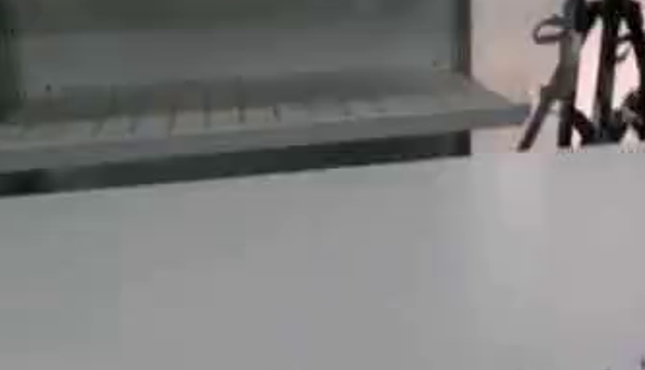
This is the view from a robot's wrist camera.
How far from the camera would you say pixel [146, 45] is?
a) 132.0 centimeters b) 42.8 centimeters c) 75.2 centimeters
a)
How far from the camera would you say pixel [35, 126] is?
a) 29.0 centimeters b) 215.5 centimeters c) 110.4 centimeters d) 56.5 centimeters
c)
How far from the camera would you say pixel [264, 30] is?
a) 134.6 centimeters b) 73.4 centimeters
a)
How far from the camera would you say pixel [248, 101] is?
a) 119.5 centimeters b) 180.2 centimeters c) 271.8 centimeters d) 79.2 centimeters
a)
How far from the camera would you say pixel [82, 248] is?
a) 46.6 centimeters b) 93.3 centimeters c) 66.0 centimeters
a)
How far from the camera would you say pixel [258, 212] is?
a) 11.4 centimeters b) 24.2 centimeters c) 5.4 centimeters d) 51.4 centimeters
d)
